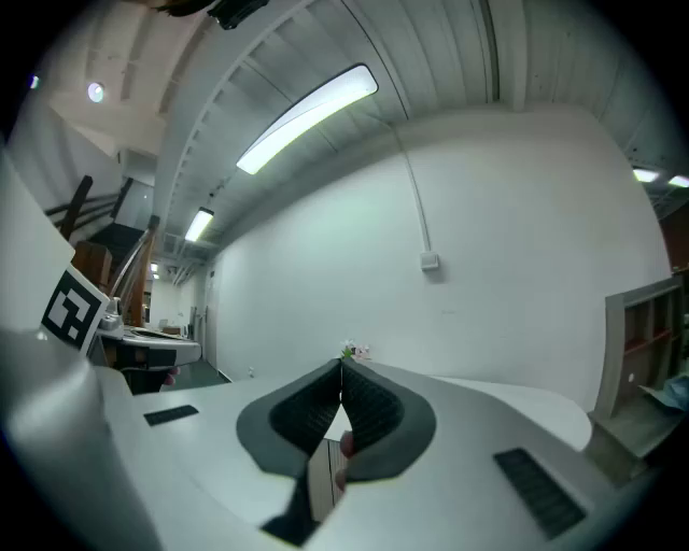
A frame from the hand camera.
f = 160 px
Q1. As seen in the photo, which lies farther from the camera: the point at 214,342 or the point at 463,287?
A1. the point at 214,342

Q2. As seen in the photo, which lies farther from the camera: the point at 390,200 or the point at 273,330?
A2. the point at 273,330

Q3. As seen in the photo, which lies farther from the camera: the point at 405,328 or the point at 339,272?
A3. the point at 339,272

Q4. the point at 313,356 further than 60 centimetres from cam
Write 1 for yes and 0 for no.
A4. 1

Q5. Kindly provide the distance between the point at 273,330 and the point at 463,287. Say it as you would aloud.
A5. one hundred forty-two centimetres

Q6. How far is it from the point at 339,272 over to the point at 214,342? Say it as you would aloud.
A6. two hundred sixty-eight centimetres

